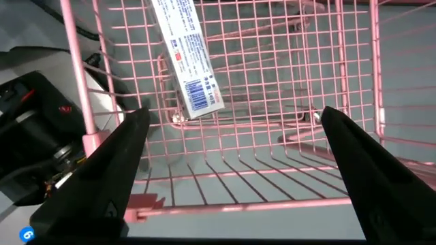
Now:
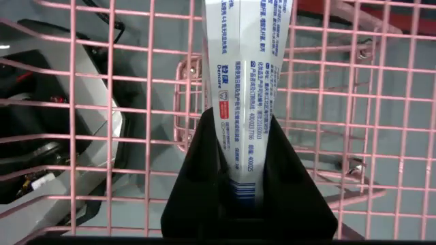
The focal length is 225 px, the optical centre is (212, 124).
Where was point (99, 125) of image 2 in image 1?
[106, 119]
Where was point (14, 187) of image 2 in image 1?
[39, 193]
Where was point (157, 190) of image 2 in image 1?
[161, 169]
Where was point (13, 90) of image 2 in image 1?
[19, 110]
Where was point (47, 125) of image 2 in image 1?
[59, 132]
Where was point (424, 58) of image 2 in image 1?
[346, 18]
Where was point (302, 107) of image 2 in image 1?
[263, 76]
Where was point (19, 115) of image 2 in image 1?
[31, 129]
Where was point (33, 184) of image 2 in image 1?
[56, 185]
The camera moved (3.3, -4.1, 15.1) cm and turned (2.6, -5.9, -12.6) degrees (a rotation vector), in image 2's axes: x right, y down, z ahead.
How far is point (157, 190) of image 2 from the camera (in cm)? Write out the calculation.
Same point in image 1: (161, 169)
Lens distortion: small
With the camera's turn undone = (161, 169) rotated by (-2.6, 5.9, 12.6) degrees = (175, 169)
Disparity in y = 169 - 190 = -21 px
Pixels from centre = 169 - 124 = 45 px
Depth = (focal length · move down - pixels from centre · move ahead) / disparity = (225 · (-4.1) - 45 · 15.1) / (-21) = (-922.5 - 679.5) / (-21) = -1602 / (-21) = 76.3 cm
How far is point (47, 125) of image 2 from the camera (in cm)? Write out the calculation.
Same point in image 1: (59, 132)
Lens distortion: small
With the camera's turn undone = (59, 132) rotated by (-2.6, 5.9, 12.6) degrees = (91, 112)
Disparity in x = 91 - 47 = 44 px
Pixels from centre = 91 - 212 = -121 px
Depth = (focal length · move right - pixels from centre · move ahead) / disparity = (225 · 3.3 - (-121) · 15.1) / 44 = (742.5 - (-1827.1)) / 44 = 2569.6 / 44 = 58.4 cm
